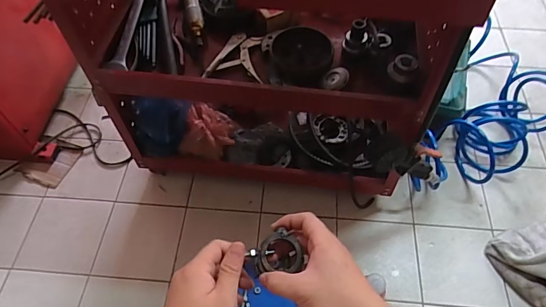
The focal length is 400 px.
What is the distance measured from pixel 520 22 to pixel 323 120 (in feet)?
3.422

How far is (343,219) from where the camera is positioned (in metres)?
1.071

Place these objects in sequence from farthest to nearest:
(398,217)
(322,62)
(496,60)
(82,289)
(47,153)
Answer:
1. (496,60)
2. (47,153)
3. (398,217)
4. (82,289)
5. (322,62)

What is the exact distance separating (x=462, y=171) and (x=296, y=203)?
49.2 centimetres

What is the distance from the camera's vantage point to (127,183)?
1.146 metres

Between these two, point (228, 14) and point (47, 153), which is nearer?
point (228, 14)

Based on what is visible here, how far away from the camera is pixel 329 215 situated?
1.078 m

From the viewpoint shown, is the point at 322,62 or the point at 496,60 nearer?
the point at 322,62

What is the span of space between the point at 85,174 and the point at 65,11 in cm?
57.9

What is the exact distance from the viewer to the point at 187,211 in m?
1.095

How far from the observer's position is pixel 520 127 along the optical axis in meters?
1.085

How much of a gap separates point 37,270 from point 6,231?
0.165m

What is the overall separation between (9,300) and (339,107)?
0.972 m

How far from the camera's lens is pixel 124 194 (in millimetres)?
1127

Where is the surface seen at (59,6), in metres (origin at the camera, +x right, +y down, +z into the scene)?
(-0.372, -0.257, 0.697)

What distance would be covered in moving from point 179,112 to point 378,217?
596mm

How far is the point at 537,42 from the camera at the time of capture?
1.519 m

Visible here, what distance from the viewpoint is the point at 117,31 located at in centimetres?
88.1

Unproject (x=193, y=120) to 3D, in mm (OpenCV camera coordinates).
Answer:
(-207, -87, 1048)

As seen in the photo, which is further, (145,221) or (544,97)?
(544,97)

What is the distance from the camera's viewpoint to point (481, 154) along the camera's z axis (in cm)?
114.8

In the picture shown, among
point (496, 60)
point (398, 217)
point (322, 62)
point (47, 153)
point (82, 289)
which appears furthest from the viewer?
point (496, 60)

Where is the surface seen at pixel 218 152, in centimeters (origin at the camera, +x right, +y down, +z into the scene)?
(-14.3, -0.3, 104.3)
